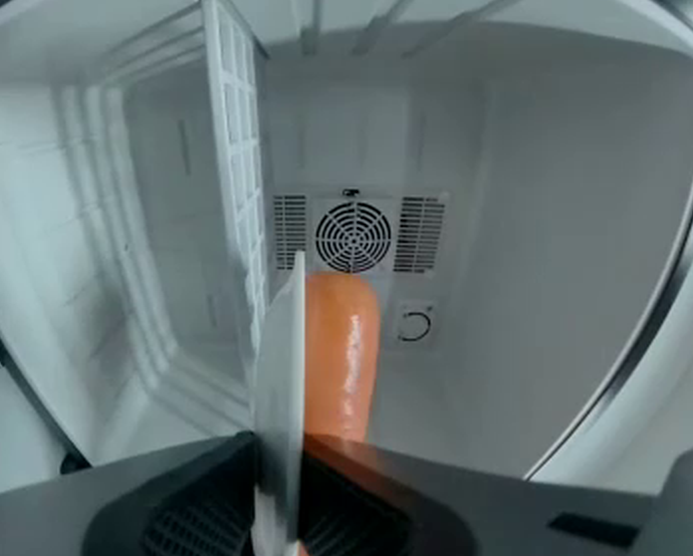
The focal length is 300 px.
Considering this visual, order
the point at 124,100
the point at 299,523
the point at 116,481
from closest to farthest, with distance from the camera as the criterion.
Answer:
the point at 116,481, the point at 299,523, the point at 124,100

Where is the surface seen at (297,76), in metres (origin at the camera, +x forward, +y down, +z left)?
(0.236, -0.178, 0.035)

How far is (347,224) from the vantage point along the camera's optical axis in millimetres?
311

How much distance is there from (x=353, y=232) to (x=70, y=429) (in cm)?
33.3

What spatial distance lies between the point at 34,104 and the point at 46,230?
97 millimetres

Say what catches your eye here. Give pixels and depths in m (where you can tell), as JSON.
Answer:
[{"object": "plate", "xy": [277, 429], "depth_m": 0.094}, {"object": "carrot", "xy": [341, 353]}]

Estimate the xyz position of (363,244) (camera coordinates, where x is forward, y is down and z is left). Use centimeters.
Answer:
(32.3, -3.6, -1.8)

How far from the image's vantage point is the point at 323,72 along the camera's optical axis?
0.238m

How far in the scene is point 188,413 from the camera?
0.278m

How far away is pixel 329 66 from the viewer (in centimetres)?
23.6

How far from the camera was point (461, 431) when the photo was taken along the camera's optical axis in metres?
0.316

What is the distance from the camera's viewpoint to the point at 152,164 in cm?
24.7

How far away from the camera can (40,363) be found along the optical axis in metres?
0.145

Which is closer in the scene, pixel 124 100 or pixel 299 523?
pixel 299 523

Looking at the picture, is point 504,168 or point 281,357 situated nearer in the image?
point 281,357

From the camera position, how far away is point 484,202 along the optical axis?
309mm

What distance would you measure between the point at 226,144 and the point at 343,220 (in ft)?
0.644

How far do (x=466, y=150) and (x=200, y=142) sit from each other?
260 millimetres
